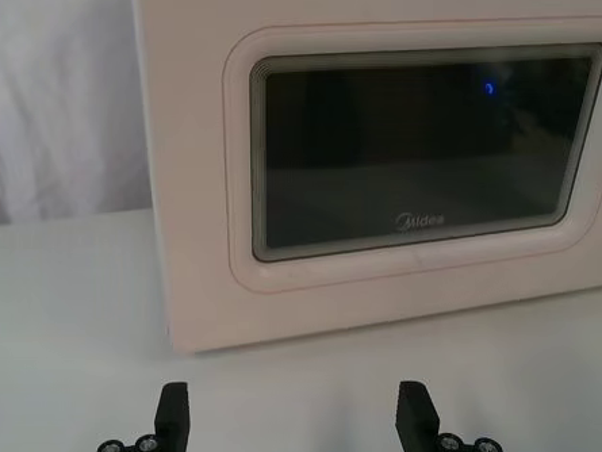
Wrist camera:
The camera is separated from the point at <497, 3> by 298 millimetres.
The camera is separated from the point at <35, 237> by 517 millimetres.
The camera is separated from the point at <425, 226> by 364 millimetres.
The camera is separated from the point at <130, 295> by 426 millimetres.
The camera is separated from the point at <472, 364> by 360 millimetres.
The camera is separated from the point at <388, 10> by 280 millimetres.
